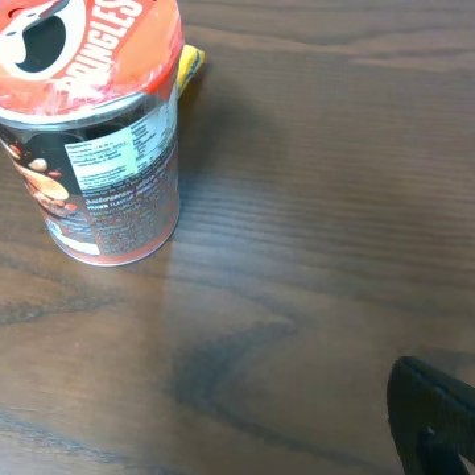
Looking at the image, does the container located at (66, 61) sit to the right of the end effector?
a. Yes
b. No

b.

How far forward, along the gripper's axis, is the container located at (66, 61) from the tips of the jaws?
a. 2.3 inches
b. 4.1 inches
c. 1.4 inches

a.

vertical offset, wrist-cam image, gripper line to the container located at (66, 61)
a. 2.6 inches down
b. 2.6 inches up

b.

